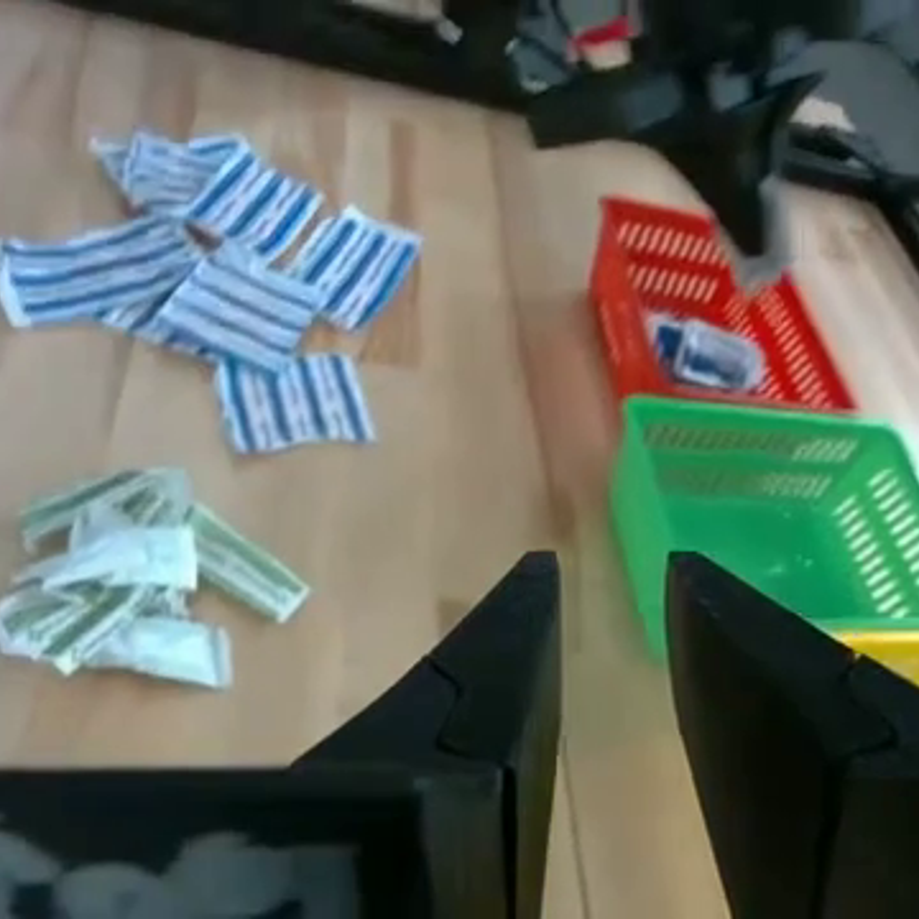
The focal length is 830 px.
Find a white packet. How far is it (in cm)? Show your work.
Position in the image: (174, 649)
Endpoints: (107, 638), (230, 658)
Size in pixels = sqrt((230 - 107)^2 + (658 - 638)^2) = 125 px
Real size: about 4.0 cm
Depth = focal length * real size / size in pixels = 830 * 4.0 / 125 = 26.6 cm
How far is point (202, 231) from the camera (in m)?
0.41
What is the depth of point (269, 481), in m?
0.34
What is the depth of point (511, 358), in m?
0.44
